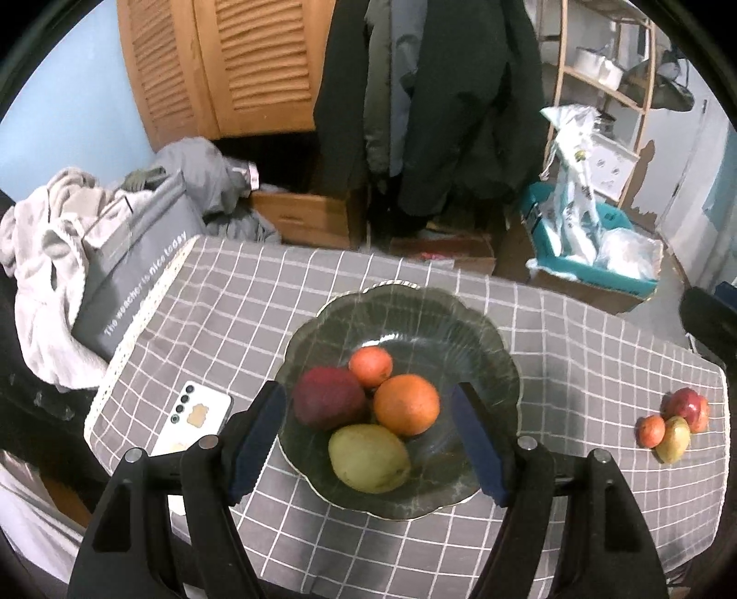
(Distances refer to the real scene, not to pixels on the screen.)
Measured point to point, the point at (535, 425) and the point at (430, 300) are 0.18 metres apart.
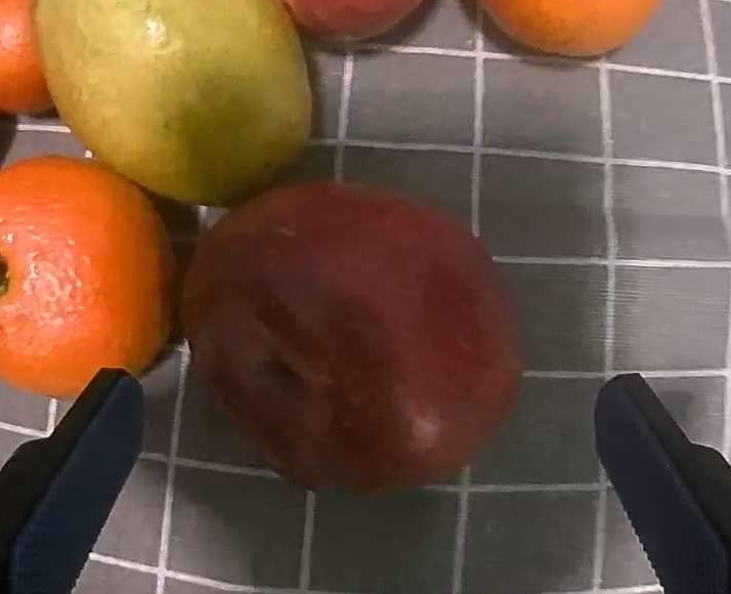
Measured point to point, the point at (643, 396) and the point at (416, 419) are 0.04 metres apart.
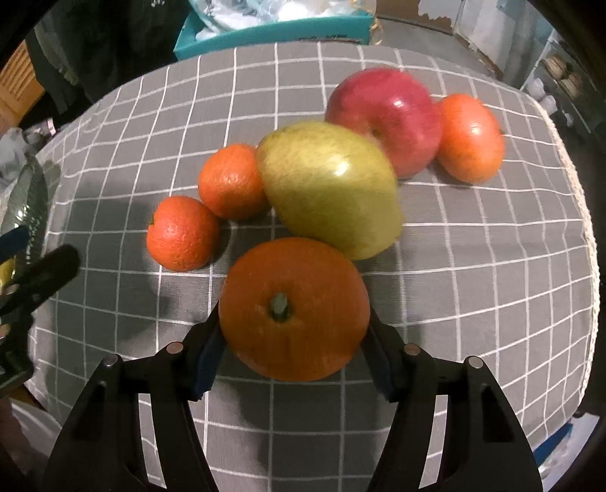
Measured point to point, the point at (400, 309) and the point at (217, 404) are 0.12 metres apart.
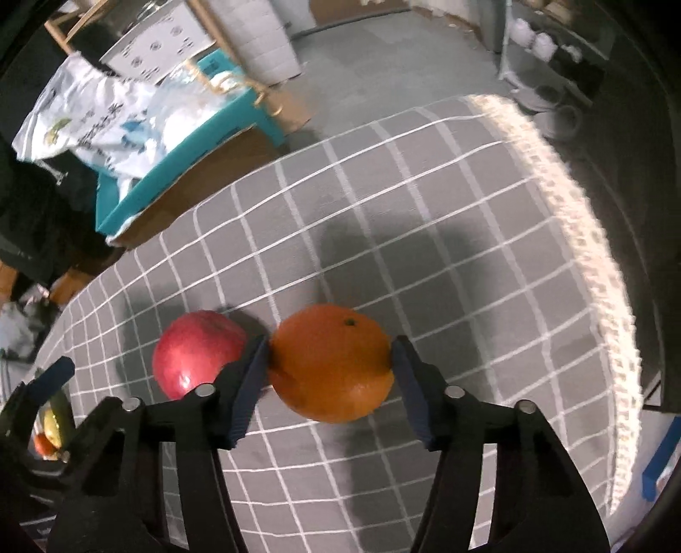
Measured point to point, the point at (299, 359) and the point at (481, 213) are 0.14 metres apart.
